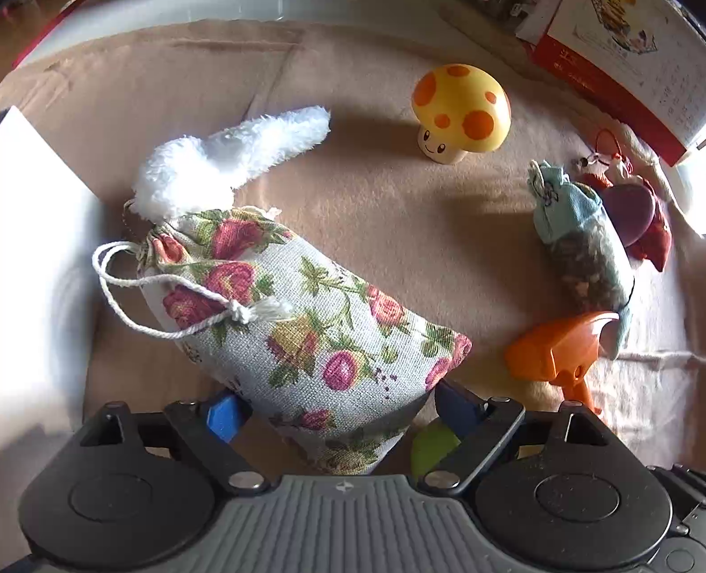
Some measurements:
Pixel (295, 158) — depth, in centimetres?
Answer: Approx. 20.8 centimetres.
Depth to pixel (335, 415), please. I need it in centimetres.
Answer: Approx. 9.8 centimetres.
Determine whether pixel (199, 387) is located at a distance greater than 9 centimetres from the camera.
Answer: Yes.
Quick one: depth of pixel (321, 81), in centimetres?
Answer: Approx. 23.3 centimetres.
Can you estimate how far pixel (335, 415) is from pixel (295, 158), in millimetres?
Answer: Approx. 170 millimetres.
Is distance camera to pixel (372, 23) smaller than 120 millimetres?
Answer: No.
